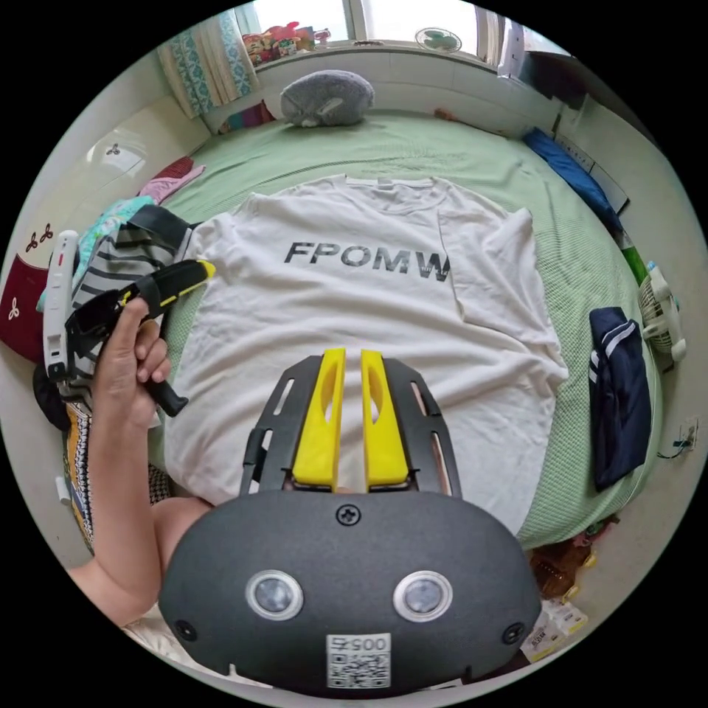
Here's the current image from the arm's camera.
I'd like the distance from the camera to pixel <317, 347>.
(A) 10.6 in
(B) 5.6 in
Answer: A
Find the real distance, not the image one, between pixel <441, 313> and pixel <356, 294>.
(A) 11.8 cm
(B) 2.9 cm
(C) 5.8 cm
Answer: A
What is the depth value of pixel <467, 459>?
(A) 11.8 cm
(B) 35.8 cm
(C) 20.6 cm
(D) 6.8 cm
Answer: C
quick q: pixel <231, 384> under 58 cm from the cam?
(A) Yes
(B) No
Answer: A
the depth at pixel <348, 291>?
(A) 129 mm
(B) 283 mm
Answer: B
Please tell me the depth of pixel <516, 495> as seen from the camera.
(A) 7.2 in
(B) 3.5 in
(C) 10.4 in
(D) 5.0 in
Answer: A
